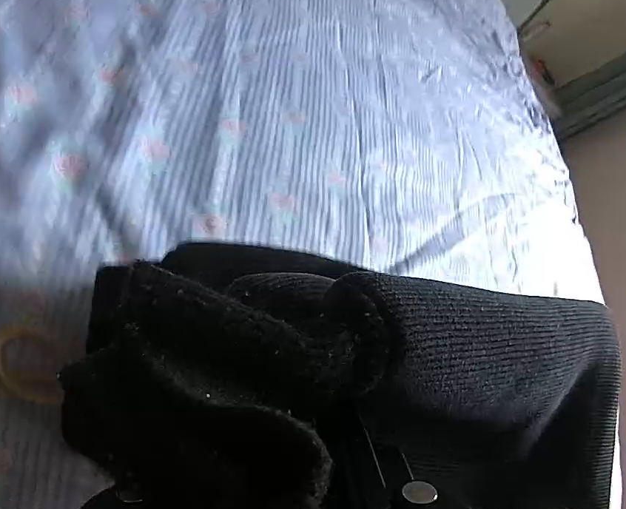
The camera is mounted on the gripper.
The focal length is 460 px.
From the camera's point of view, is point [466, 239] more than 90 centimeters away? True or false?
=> False
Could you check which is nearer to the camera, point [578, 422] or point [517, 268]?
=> Point [578, 422]
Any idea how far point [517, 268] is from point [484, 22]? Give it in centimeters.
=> 83.3 centimeters
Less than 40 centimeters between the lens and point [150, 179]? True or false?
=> True
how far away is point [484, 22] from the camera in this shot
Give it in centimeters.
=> 106.9 centimeters
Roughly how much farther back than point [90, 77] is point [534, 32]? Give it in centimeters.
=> 151.0 centimeters
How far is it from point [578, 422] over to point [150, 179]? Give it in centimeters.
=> 27.1 centimeters
